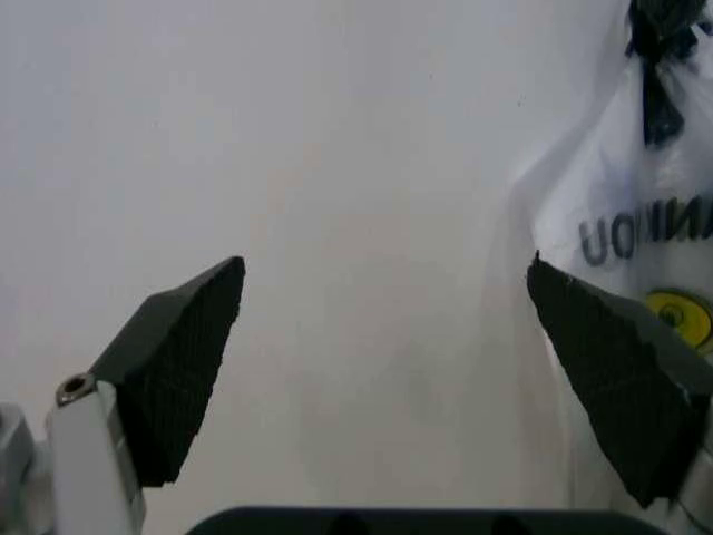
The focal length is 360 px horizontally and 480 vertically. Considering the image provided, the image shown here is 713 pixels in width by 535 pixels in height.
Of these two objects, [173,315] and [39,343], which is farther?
[39,343]

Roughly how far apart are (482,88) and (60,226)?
0.415 m

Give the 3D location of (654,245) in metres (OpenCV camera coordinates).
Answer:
(0.304, -0.021, 0.366)

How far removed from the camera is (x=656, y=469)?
0.251 feet

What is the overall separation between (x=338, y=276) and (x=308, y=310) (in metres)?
0.040

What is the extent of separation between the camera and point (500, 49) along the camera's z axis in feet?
1.141

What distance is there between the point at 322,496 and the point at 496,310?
243 mm

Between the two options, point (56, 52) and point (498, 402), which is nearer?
point (56, 52)

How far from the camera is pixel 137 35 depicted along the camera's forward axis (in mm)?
322

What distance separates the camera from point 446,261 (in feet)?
1.226

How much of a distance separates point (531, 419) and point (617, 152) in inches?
8.70

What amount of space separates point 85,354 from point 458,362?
0.381 metres

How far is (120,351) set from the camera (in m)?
0.081

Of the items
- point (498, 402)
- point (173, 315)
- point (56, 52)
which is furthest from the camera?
point (498, 402)

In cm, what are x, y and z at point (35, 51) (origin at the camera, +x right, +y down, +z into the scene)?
(-28.1, -14.6, 31.7)

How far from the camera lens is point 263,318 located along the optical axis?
369 millimetres

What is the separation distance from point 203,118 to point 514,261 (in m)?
0.325

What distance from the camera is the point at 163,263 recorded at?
35.2 centimetres

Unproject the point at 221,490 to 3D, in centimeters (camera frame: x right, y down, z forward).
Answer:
(-14.5, 17.8, 39.3)

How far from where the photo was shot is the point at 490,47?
1.138 ft

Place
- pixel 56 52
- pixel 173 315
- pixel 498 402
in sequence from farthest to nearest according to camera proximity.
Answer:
1. pixel 498 402
2. pixel 56 52
3. pixel 173 315

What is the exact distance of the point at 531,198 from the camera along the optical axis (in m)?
0.338

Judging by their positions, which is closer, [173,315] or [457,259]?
[173,315]
